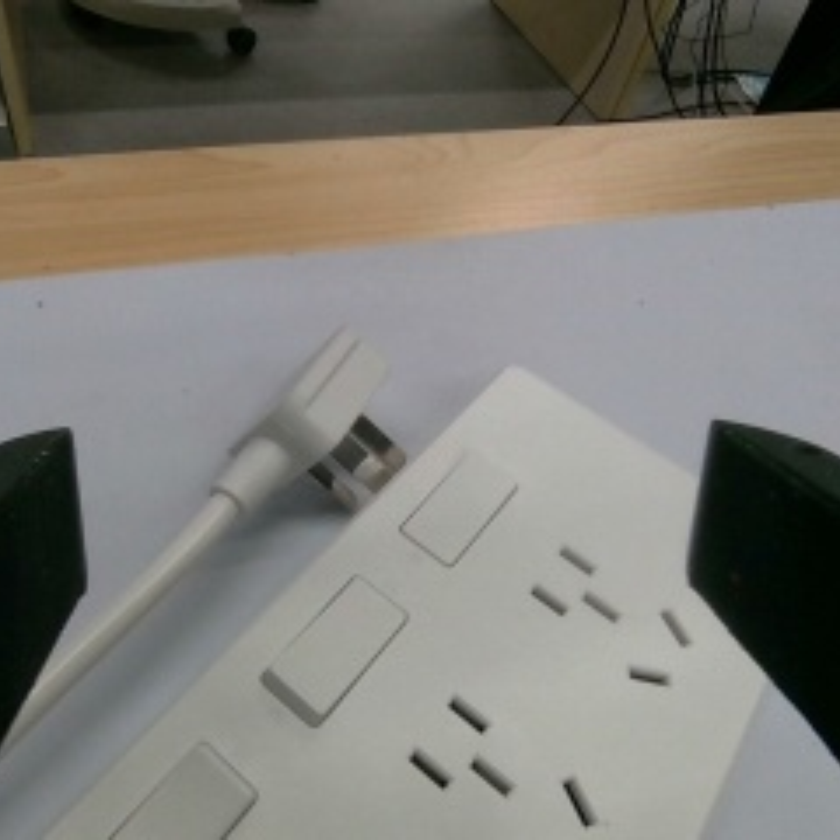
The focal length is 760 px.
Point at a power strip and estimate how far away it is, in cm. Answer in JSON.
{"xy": [491, 684], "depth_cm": 14.5}
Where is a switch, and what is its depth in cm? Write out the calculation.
Location: (327, 656)
Opposite edges: (288, 703), (379, 596)
Size in the image = sqrt((379 - 288)**2 + (703 - 596)**2) = 140 px
Physical size ~ 2.8 cm
Distance = focal length * physical size / size in the image = 760 * 2.8 / 140 = 15.2 cm
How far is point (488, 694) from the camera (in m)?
0.144
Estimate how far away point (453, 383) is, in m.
0.228
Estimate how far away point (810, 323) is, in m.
0.262
